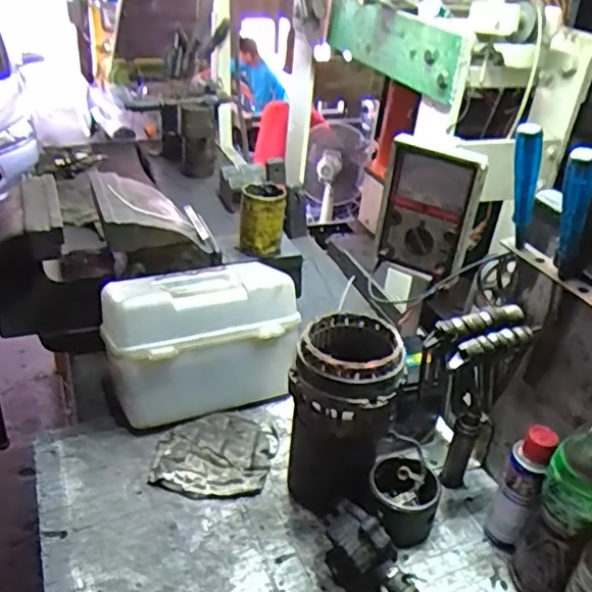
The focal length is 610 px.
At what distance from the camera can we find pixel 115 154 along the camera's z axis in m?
1.681

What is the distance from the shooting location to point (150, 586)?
0.685m

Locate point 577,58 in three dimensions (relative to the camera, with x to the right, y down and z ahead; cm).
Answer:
(55.3, -46.6, 120.6)

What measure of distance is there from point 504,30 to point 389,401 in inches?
31.33

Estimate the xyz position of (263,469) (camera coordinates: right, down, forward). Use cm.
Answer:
(-4.4, 23.5, 83.3)

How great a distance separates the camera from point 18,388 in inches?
82.24

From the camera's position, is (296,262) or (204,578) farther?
(296,262)

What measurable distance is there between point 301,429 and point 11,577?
3.944 ft

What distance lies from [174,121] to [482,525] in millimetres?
1120

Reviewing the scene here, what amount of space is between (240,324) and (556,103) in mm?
842

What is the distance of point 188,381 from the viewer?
2.859ft

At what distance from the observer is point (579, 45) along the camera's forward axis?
1191 mm

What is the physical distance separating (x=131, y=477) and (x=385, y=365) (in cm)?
37.5

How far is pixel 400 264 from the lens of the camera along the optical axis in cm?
86.4

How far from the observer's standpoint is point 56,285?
953mm

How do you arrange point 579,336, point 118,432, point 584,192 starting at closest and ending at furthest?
1. point 584,192
2. point 579,336
3. point 118,432

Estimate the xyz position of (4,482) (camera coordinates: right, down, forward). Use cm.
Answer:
(-83.1, 53.1, 174.9)

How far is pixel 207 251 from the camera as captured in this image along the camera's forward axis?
1039 millimetres

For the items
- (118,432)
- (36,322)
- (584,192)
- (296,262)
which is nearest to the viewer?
(584,192)

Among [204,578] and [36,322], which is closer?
[204,578]

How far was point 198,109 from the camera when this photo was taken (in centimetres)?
152.1

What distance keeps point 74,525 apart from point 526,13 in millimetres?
1086
